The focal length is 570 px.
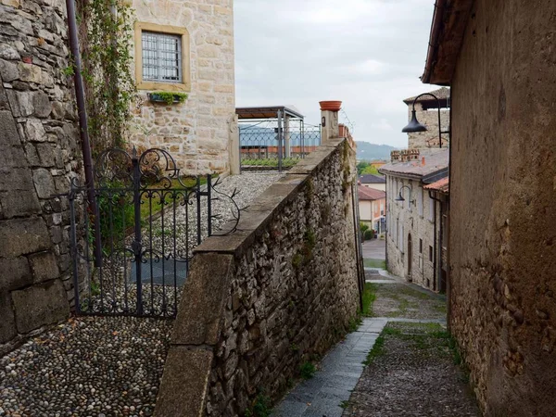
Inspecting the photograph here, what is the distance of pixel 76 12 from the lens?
20.7ft

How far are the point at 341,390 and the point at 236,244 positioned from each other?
7.77ft

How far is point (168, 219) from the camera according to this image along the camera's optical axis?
828cm

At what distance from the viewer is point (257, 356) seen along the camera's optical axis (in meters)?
4.87

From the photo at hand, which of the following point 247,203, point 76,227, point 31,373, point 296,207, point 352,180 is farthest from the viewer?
point 352,180

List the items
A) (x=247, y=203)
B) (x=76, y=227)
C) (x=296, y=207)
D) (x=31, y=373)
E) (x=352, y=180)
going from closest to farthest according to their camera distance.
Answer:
(x=31, y=373), (x=76, y=227), (x=296, y=207), (x=247, y=203), (x=352, y=180)

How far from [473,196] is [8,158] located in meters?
4.30

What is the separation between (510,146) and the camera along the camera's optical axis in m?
3.96

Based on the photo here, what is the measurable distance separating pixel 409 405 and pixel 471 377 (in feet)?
2.58

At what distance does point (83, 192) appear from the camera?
5461mm

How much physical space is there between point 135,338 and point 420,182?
1372cm

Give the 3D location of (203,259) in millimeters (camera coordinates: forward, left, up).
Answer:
(4359, 570, -393)

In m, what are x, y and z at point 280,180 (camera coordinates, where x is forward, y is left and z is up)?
(6.62, -0.03, 0.33)

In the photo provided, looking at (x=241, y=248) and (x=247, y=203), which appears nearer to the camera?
(x=241, y=248)

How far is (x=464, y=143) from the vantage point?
6.50 meters

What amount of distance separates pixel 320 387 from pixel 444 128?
27.7 metres

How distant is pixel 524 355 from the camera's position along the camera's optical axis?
3.66 metres

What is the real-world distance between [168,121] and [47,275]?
6.20 meters

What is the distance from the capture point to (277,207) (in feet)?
18.1

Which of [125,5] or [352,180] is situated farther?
[352,180]

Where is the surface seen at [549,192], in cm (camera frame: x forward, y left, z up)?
(325, -155, 9)

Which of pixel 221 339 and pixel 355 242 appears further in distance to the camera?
pixel 355 242

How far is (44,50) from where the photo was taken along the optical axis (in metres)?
5.04
